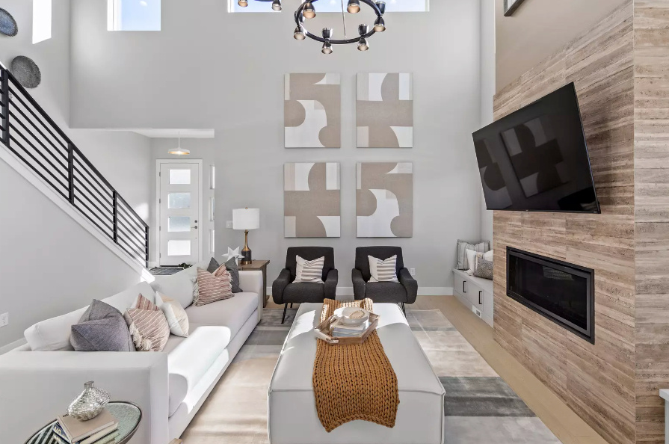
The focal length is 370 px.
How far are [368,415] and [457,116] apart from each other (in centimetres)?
422

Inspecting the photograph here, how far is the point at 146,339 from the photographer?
2307 mm

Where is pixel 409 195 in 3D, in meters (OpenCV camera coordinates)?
(1.02, -0.37, 5.08)

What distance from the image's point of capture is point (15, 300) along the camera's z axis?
11.0 ft

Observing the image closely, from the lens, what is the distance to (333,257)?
4.94 metres

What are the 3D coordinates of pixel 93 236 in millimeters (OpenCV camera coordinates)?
(-2786, 162, 4358)

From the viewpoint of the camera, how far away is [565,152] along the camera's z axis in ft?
6.97

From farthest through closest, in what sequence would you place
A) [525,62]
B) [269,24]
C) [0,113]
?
1. [269,24]
2. [0,113]
3. [525,62]

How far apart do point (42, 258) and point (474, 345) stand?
4.18m

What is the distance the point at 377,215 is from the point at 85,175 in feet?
13.8

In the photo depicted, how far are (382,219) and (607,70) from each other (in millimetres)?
3280

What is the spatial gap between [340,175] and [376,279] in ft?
4.91

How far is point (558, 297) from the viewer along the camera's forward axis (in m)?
2.60

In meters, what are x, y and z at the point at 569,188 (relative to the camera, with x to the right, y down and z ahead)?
(1.37, -0.20, 2.16)

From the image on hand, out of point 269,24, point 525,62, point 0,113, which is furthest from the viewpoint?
point 269,24

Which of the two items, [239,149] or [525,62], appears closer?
[525,62]

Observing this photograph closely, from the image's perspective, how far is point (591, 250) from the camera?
2.22 metres

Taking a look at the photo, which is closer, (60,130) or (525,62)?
(525,62)

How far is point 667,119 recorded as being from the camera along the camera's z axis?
72.4 inches

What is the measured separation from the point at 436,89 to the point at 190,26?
346 cm

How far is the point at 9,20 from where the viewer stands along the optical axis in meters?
4.11

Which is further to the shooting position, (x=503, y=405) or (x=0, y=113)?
(x=0, y=113)

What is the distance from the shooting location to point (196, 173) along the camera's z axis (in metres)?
7.37
